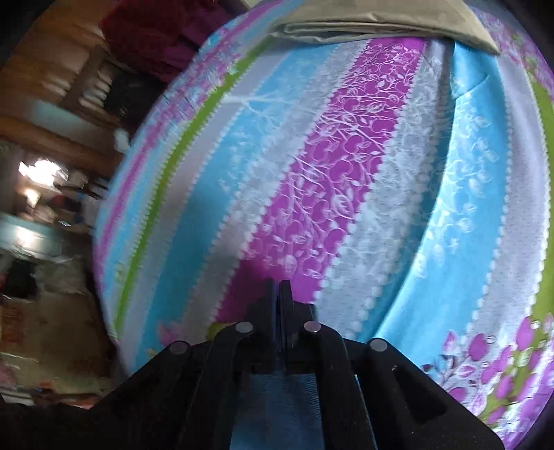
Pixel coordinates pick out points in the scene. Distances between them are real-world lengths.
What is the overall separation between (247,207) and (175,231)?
8.8 centimetres

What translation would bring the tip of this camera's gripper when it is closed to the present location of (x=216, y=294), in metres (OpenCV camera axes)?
(-0.047, 0.013, 0.036)

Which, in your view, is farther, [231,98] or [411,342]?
[231,98]

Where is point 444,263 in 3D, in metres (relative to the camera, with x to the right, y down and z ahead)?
(0.098, 0.017, 0.093)

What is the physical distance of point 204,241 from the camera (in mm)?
181

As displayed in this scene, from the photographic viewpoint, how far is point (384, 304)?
0.347ft

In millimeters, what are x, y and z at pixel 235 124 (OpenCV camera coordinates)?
(-38, -112, 202)

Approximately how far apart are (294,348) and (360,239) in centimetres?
7.8

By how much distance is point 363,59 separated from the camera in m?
0.146

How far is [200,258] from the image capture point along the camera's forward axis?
0.178 meters

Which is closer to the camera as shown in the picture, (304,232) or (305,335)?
(305,335)

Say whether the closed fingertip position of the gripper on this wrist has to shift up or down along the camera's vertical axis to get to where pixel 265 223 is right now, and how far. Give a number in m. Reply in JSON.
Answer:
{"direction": "up", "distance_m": 0.043}

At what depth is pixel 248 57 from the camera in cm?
22.7

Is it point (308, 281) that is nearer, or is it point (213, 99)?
point (308, 281)

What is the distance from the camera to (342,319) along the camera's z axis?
0.115 meters

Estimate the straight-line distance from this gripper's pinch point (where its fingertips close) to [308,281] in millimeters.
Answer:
22

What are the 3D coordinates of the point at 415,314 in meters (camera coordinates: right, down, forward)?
(0.080, 0.046, 0.096)

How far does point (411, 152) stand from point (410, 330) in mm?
113

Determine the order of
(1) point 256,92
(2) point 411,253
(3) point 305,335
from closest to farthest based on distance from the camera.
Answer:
(3) point 305,335 < (2) point 411,253 < (1) point 256,92

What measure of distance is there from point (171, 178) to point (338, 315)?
0.744ft

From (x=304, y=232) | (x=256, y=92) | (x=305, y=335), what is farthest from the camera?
(x=256, y=92)

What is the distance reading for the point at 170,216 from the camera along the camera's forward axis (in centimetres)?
21.2

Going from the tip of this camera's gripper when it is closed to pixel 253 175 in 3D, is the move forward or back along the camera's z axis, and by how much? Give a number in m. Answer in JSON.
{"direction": "forward", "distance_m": 0.043}

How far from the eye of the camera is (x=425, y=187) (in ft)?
0.352

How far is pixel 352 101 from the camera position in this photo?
0.144 metres

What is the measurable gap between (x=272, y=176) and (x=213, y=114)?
0.137 meters

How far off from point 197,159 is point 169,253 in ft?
0.344
